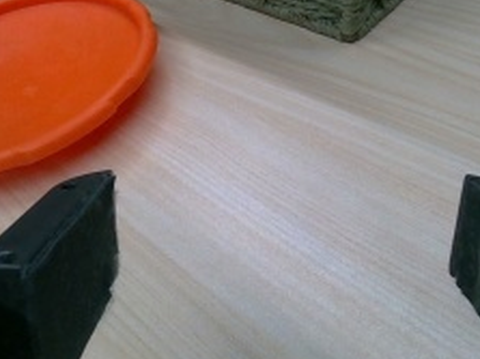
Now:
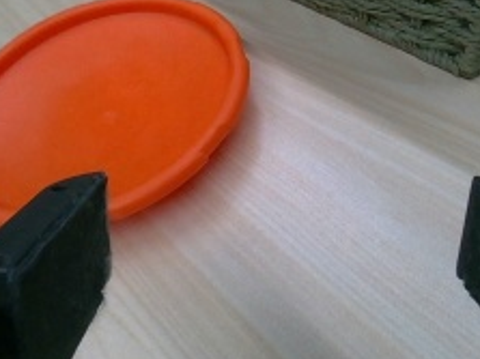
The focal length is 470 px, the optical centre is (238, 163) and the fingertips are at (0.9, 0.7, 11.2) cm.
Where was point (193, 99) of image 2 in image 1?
[106, 68]
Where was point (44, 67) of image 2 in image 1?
out of view
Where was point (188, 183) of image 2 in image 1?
[98, 133]
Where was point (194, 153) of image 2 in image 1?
[103, 102]
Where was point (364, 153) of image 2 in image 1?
[261, 104]
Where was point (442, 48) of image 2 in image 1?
[325, 17]
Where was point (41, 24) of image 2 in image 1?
out of view
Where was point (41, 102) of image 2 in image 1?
out of view
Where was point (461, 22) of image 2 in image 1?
out of view
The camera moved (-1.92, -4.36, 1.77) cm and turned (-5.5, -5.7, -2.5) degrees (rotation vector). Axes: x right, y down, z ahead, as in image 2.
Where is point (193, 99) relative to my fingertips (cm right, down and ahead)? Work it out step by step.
In image 1: (106, 68)
Lens distortion: small
Corrected for the turn = (106, 68) rotated by (5.5, 5.7, 2.5) degrees = (158, 18)
Shift in y = 18 - 99 = -81 px
Pixels from centre = 18 - 163 = -145 px
Depth = (focal length * move down - pixels from centre * move ahead) / shift = (470 * (-4.36) - (-145) * 1.77) / (-81) = (-2049.2 - (-256.65)) / (-81) = -1792.55 / (-81) = 22.1 cm
Right of the camera = (x - centre x) * depth / focal length = (193 - 238) * 22.1 / 470 = -2.1 cm
Down from the camera = (y - centre y) * depth / focal length = (99 - 163) * 22.1 / 470 = -3.0 cm
From the fingertips = (right, down, depth) - fingertips = (-2.1, -3.0, 22.1) - (0.9, 0.7, 11.2) = (-3.0, -3.7, 10.9) cm
If I closed now, would that point be between the fingertips? no
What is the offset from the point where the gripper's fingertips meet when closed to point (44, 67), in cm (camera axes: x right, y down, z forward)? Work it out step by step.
In image 1: out of view, so can't triangulate
Estimated depth ≈ 25.3 cm
Right of the camera = (x - centre x) * depth / focal length = (44 - 238) * 25.3 / 470 = -10.4 cm
Down from the camera = (y - centre y) * depth / focal length = (67 - 163) * 25.3 / 470 = -5.2 cm
From the fingertips = (right, down, depth) - fingertips = (-10.4, -5.2, 25.3) - (0.9, 0.7, 11.2) = (-11.3, -5.9, 14.1) cm
If I closed now, would that point be between the fingertips? no
